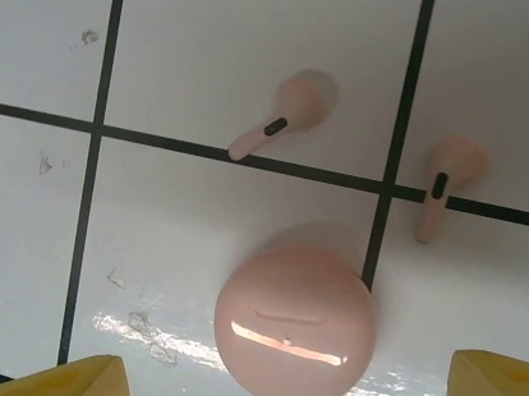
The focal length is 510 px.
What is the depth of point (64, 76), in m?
0.17
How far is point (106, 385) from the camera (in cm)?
8.4
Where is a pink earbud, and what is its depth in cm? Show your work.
Position in the image: (303, 105)
Edge pixels: (229, 148), (333, 82)
Span in the image = sqrt((333 - 229)**2 + (148 - 82)**2) = 123 px
Real span ~ 3.9 cm
Depth = focal length * real span / span in the image = 510 * 3.9 / 123 = 16.2 cm
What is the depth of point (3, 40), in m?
0.18
